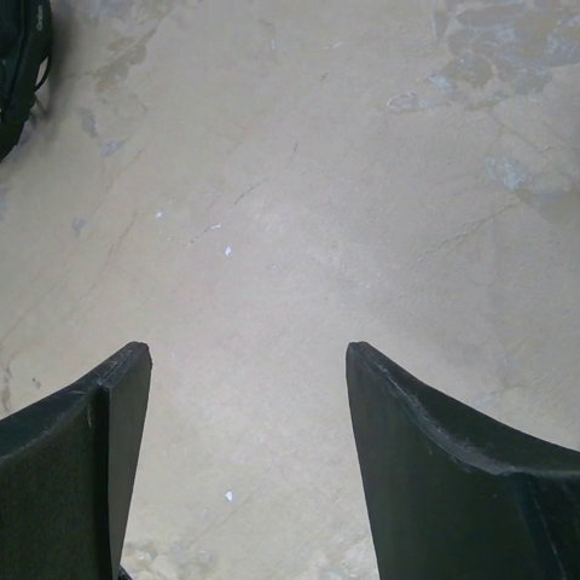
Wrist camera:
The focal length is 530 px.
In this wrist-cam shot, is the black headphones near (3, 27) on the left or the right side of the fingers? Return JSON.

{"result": "left"}

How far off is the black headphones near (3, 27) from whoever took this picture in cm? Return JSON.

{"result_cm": 43.8}

